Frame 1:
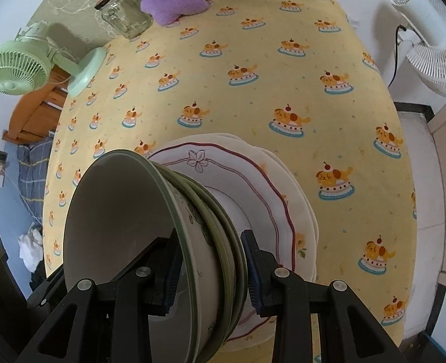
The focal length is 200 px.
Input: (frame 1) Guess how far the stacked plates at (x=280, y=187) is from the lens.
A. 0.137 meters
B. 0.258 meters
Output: A. 0.137 meters
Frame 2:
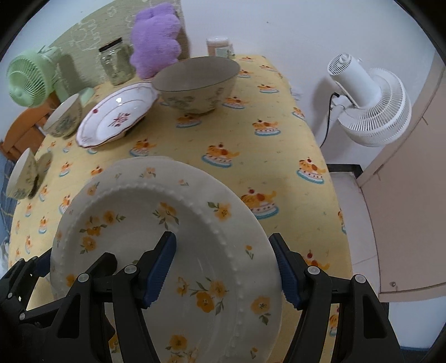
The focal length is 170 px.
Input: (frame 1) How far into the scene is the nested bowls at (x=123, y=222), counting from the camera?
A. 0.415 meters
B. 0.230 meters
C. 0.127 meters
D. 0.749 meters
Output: C. 0.127 meters
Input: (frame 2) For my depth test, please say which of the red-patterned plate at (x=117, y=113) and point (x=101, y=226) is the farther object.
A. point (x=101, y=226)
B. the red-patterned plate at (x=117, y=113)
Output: B. the red-patterned plate at (x=117, y=113)
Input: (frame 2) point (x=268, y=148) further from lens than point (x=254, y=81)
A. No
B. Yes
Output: A. No
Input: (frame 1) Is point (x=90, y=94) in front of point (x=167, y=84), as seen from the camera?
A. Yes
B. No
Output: B. No
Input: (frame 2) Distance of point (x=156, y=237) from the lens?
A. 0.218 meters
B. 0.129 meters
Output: B. 0.129 meters
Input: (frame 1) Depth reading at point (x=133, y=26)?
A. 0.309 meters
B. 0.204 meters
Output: A. 0.309 meters
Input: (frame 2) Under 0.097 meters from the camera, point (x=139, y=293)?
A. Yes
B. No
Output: A. Yes
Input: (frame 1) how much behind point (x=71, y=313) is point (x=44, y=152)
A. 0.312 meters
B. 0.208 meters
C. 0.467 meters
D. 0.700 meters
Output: D. 0.700 meters
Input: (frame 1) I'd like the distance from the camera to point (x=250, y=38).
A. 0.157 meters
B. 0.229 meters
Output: B. 0.229 meters
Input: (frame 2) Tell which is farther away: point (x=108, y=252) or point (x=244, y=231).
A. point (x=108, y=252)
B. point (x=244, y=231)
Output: A. point (x=108, y=252)
